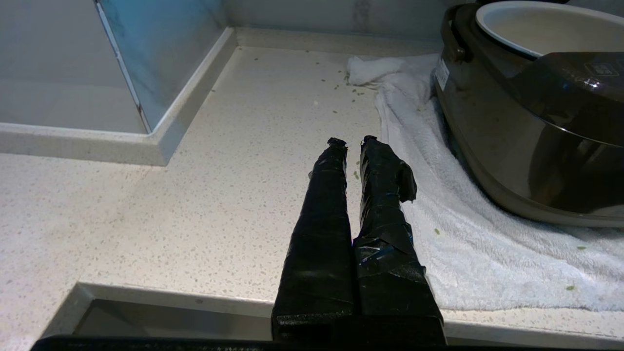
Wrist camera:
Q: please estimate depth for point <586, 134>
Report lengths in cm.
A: ~27.9 cm
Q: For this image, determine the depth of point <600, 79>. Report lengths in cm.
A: ~27.2 cm
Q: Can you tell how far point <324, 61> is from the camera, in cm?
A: ~69.7 cm
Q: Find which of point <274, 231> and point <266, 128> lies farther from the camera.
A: point <266, 128>
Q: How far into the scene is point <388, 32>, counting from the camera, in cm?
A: ~70.9 cm
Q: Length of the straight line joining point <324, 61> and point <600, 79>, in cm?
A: ~50.9 cm
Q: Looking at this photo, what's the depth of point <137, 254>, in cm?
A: ~35.0 cm
